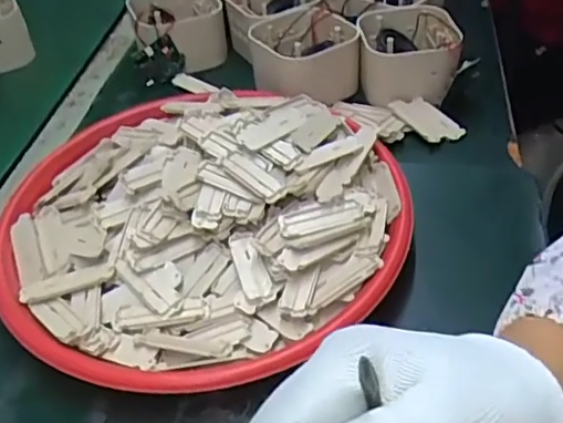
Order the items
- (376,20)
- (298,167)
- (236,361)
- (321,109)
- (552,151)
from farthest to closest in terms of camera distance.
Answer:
(552,151)
(376,20)
(321,109)
(298,167)
(236,361)

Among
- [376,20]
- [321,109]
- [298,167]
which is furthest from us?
[376,20]

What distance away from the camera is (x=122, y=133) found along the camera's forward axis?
539 millimetres

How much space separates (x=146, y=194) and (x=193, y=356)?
131 millimetres

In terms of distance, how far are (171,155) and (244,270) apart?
0.12 m

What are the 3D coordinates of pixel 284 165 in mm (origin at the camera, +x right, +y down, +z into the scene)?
(3, -34, 461)

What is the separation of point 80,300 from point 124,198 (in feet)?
0.26

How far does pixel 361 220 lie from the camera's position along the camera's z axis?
1.422 feet

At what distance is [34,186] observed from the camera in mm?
485

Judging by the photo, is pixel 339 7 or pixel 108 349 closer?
pixel 108 349

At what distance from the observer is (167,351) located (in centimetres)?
38.6

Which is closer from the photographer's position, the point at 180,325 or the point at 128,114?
the point at 180,325

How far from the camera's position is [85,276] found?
1.397ft

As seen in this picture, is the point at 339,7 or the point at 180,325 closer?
the point at 180,325

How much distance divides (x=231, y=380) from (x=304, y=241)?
108 millimetres

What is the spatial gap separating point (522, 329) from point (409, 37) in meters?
0.42

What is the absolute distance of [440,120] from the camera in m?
0.55

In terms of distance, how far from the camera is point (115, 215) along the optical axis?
1.477 ft

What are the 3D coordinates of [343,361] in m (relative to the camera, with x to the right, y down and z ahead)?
(0.020, 0.048, 0.198)

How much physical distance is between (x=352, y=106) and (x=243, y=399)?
0.31 meters

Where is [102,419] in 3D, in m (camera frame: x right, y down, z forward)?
(-0.106, 0.123, 0.379)

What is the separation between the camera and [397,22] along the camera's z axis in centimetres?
60.8

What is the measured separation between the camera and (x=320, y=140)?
1.611 ft
